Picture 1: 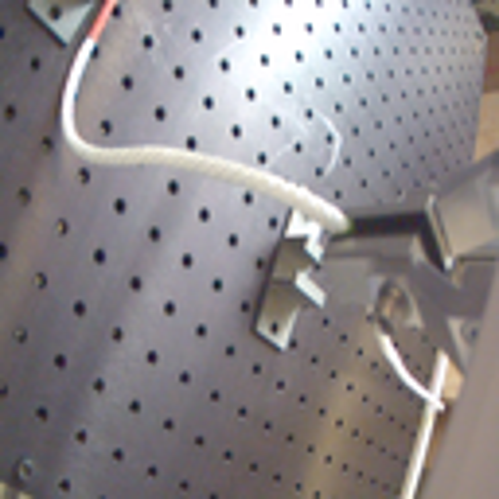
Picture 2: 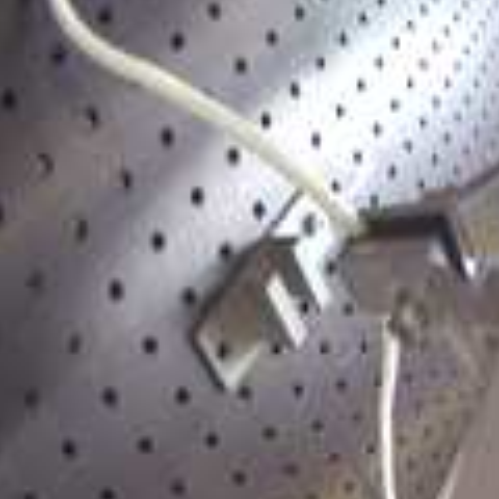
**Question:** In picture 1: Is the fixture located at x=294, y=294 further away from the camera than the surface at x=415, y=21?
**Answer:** no

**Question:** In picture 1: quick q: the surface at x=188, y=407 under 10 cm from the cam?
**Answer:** no

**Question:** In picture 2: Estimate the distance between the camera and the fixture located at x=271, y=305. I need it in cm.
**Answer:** 19.4 cm

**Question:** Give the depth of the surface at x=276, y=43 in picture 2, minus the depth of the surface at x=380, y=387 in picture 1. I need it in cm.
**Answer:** -14.4 cm

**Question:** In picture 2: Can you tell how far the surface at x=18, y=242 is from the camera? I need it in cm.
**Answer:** 15.7 cm

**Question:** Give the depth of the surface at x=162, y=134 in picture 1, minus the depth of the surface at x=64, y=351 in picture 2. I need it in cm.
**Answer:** 7.2 cm

